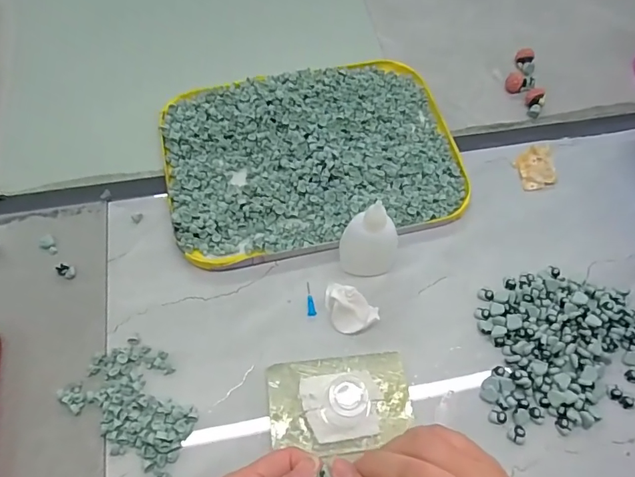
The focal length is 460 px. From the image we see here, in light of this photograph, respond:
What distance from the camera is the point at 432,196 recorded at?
0.420 m

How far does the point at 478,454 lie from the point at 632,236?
309 mm

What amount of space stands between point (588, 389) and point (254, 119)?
37.0 cm

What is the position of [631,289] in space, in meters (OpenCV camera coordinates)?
(0.273, 0.044, 0.395)

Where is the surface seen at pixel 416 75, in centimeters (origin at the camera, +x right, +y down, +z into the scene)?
(10.7, -17.5, 50.0)

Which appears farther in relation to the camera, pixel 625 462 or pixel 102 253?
pixel 102 253

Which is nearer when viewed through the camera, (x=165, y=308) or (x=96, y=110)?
(x=165, y=308)

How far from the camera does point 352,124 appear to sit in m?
0.453

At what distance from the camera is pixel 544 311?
1.208 ft

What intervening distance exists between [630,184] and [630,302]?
0.136m

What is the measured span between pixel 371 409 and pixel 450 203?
0.648 feet

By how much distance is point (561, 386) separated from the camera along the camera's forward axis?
0.343 m

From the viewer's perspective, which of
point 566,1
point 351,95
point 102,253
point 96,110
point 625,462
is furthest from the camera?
point 566,1

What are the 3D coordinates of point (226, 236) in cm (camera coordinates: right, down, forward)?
(-8.0, -0.1, 40.0)

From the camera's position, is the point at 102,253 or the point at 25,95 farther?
the point at 25,95

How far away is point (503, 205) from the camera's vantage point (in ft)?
1.434

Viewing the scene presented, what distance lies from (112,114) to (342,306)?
37.0 cm

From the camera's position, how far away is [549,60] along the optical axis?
1.767ft

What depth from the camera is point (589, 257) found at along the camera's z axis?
41.0 centimetres

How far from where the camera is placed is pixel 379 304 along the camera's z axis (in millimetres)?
382

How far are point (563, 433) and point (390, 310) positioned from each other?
0.510 ft

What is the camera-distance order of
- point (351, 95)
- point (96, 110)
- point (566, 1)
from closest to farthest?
point (351, 95) → point (96, 110) → point (566, 1)

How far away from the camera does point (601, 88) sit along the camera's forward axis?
1.698 feet
